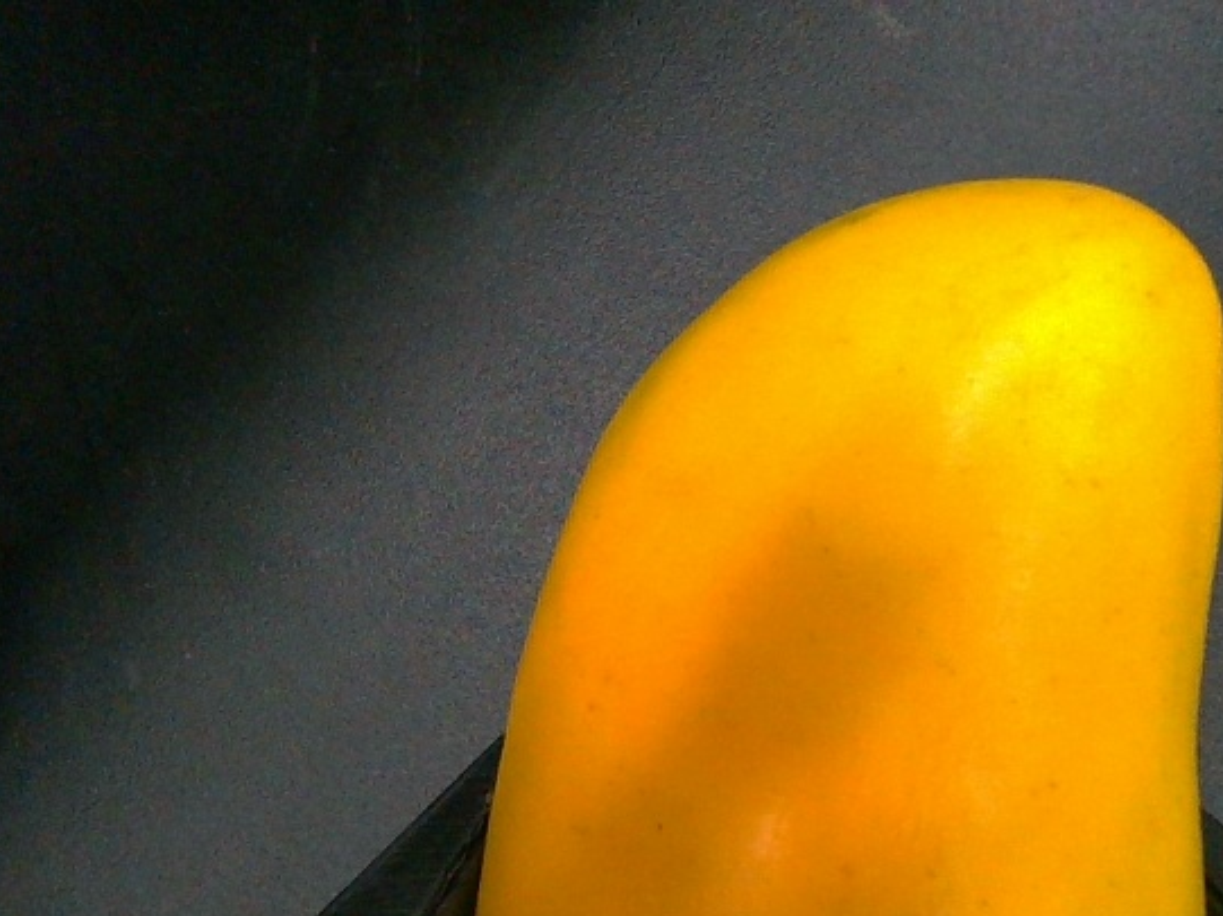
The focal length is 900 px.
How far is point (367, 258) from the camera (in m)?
0.13
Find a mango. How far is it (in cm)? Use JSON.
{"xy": [880, 636], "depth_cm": 6.1}
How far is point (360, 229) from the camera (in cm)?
13.0
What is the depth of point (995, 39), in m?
0.12
